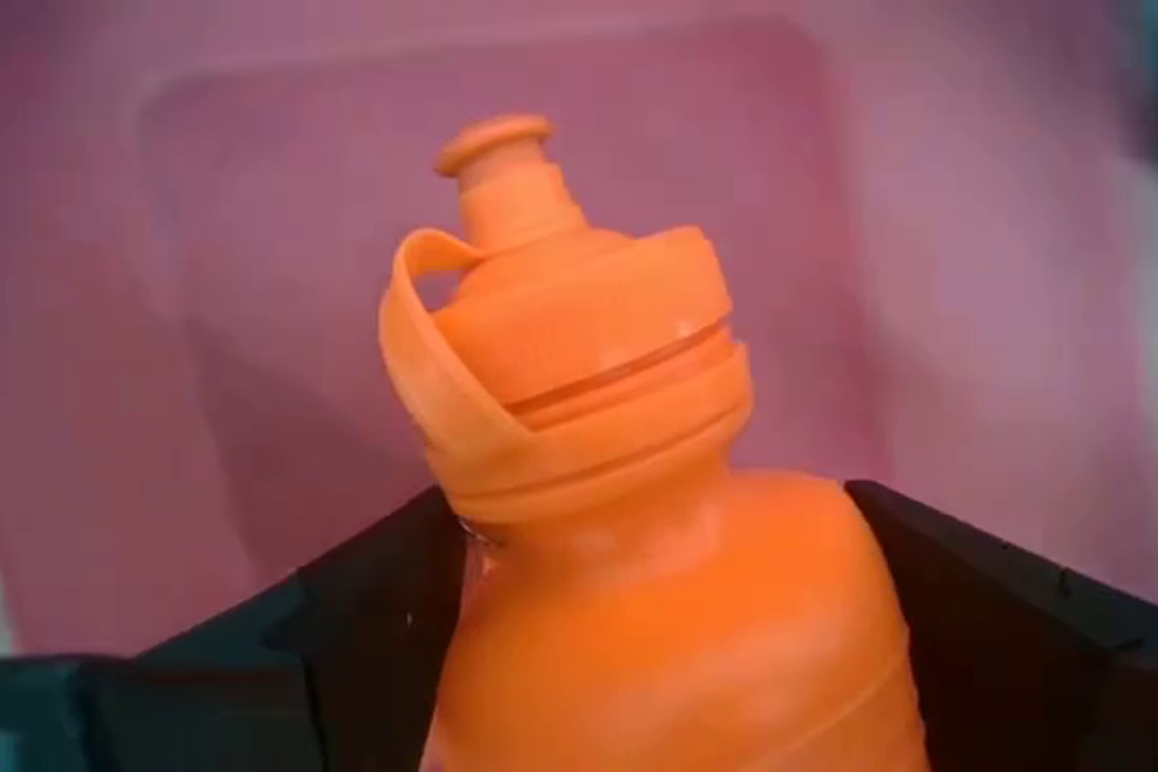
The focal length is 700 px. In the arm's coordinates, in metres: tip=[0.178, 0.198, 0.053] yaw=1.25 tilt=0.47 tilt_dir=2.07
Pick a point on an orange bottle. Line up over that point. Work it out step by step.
Orange bottle: pixel (618, 494)
Spot straight below the gripper: (665, 514)
Gap right in the image ≈ -0.016 m
Gap up in the image ≈ 0.007 m
Image right, in the arm's axes = (cos(yaw), sin(yaw)) = (cos(1.25), sin(1.25)) = (0.315, 0.949)
Image up, in the arm's axes = (-sin(yaw), cos(yaw)) = (-0.949, 0.315)
Move = gap right × image right + gap up × image up = -0.016 × (0.315, 0.949) + 0.007 × (-0.949, 0.315) = (-0.012, -0.013) m
Goal = tip + move = (0.178, 0.198) + (-0.012, -0.013) = (0.166, 0.185) m
Length of the move = √((-0.012)² + (-0.013)²) = 0.018 m
Lined up before the move (within 0.02 m)? 0.018 < 0.02, so yes
